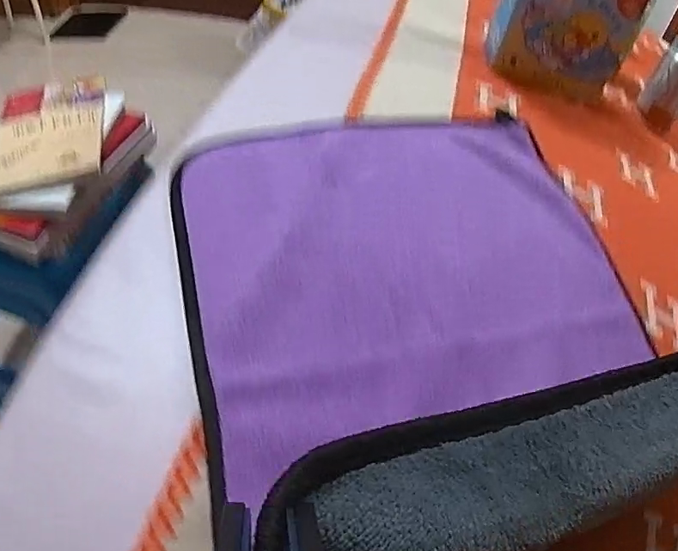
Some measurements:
In this image, the depth of pixel column 472, row 215 is roughly 34.3 cm.
The purple towel seen at column 399, row 252 and pixel column 363, row 305 are 4.7 cm apart.
The camera sees pixel column 45, row 103 at a depth of 62.7 cm.
The range from the camera to pixel column 363, row 305 is 28.0 cm.
The scene depth at the purple towel seen at column 399, row 252 is 30.8 cm.
